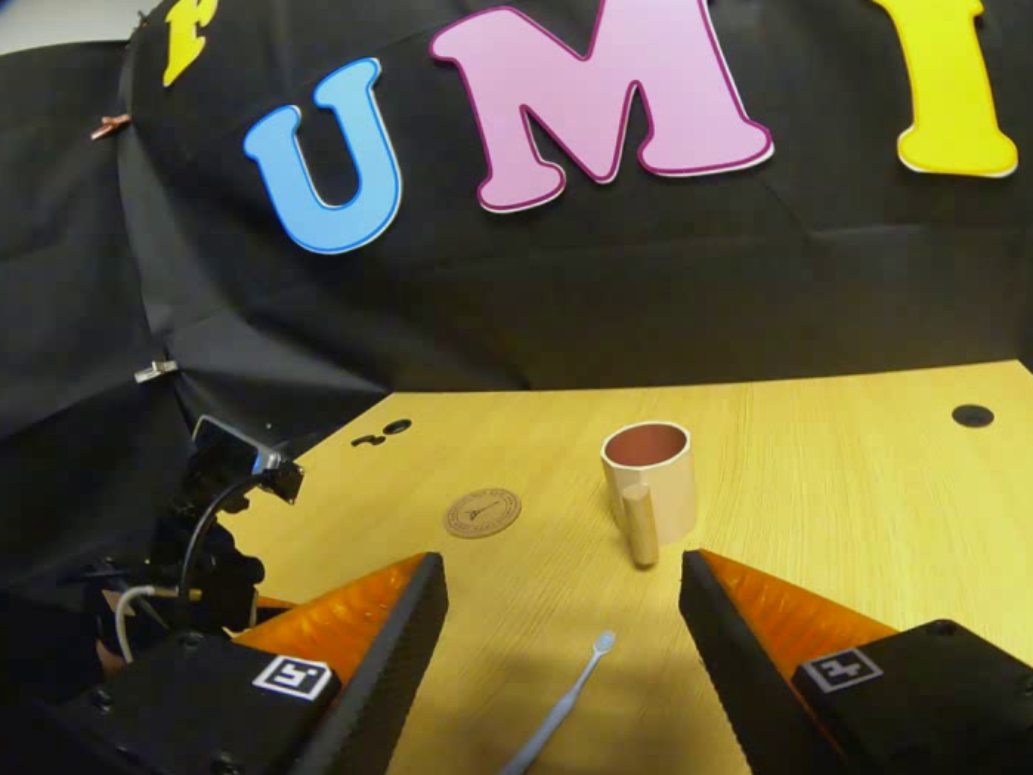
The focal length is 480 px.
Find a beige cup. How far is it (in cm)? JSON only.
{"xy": [648, 448], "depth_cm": 41.6}
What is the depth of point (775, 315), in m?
0.543
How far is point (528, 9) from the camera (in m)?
0.408
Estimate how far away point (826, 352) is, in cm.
55.0
